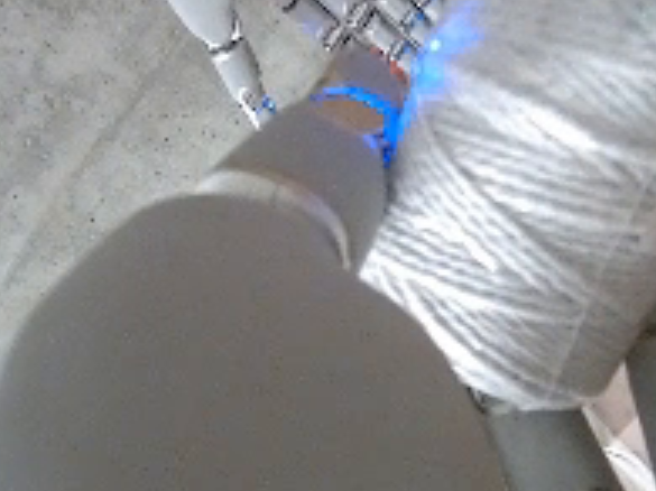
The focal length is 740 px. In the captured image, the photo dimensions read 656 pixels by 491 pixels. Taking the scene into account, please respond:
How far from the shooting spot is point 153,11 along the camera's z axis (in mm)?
963

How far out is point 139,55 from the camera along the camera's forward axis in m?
0.981

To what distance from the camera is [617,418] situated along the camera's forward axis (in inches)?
24.14

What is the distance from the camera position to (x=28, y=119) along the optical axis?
3.118 ft

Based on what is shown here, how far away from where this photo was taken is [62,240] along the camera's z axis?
1059mm

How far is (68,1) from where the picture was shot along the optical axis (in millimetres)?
908

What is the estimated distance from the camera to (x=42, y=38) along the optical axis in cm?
91.5

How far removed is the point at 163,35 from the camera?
98.5 centimetres

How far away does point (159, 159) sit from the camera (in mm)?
1071
